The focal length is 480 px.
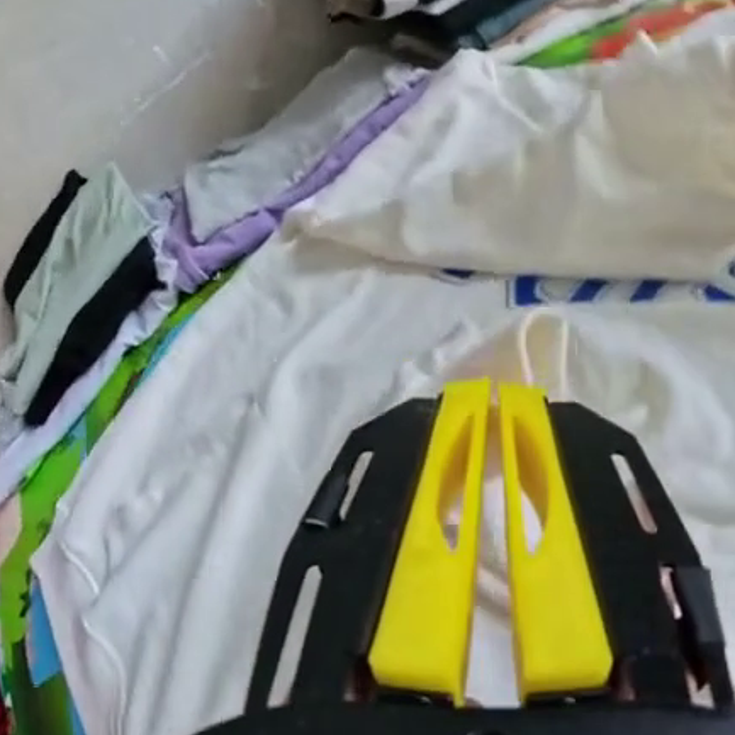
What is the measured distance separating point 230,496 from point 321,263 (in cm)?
22.3

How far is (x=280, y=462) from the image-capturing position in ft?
1.10

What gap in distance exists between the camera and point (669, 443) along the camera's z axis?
0.649ft

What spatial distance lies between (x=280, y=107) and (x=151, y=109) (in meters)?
0.23

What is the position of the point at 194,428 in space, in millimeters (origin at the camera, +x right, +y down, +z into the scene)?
(-154, 52, 417)

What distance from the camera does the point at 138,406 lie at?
458 mm

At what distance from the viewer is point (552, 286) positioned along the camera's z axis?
0.31 m

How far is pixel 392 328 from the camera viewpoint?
0.35 m

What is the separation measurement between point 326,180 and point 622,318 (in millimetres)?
380

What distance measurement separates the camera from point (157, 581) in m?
0.34

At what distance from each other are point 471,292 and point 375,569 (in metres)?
0.28

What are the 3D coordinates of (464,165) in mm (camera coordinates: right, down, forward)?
(83, -191, 423)

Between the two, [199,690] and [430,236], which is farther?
[430,236]

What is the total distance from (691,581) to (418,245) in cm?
36.1

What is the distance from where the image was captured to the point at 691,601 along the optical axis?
0.185 ft

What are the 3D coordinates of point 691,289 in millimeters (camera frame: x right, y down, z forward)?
(199, -51, 248)

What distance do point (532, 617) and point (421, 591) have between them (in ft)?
0.06

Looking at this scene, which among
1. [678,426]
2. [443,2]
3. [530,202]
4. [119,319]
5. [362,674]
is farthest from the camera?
[119,319]

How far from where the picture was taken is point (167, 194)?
2.612 feet

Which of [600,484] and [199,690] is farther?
[199,690]

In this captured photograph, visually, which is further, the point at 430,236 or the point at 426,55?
the point at 426,55

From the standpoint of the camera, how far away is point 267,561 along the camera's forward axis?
303mm

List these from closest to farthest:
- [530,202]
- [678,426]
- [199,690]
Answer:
[678,426], [199,690], [530,202]
